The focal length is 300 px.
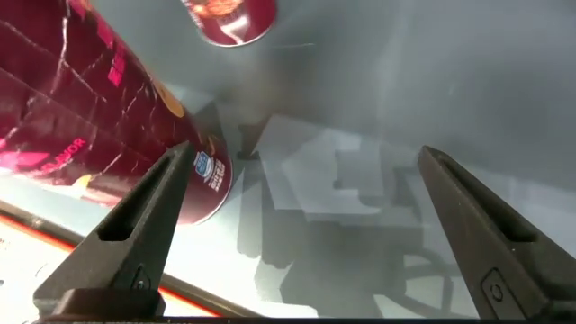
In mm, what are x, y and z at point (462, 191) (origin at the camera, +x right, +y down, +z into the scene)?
(54, 9, 90)

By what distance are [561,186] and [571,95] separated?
68 millimetres

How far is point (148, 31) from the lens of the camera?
284 mm

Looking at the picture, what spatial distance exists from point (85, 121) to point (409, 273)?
169mm

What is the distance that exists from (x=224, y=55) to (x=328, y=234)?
0.174 meters

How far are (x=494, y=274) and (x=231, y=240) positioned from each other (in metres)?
0.145

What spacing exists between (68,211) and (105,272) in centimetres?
20.0

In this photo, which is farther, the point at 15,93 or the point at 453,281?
the point at 453,281

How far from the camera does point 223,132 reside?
221 mm

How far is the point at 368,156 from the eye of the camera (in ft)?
0.641

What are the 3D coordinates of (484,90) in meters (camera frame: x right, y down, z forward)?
(0.138, -0.050, 0.203)

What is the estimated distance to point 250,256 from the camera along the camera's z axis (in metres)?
0.183

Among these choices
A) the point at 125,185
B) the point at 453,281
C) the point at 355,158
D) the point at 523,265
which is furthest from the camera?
the point at 355,158

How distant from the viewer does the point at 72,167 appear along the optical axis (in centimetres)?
9.5

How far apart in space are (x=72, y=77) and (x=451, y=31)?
249mm

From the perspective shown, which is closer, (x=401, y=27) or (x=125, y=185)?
(x=125, y=185)

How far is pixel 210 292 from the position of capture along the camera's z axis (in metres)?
0.179

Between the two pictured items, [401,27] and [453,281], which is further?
[401,27]

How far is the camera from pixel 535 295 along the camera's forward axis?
6.3 cm

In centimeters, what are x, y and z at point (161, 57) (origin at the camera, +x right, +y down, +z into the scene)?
(-11.4, -9.6, 26.7)

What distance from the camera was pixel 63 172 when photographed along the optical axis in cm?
9.5

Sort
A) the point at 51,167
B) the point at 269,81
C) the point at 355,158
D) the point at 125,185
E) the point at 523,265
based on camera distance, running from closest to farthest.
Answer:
the point at 523,265, the point at 51,167, the point at 125,185, the point at 355,158, the point at 269,81

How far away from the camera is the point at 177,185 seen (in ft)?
0.345
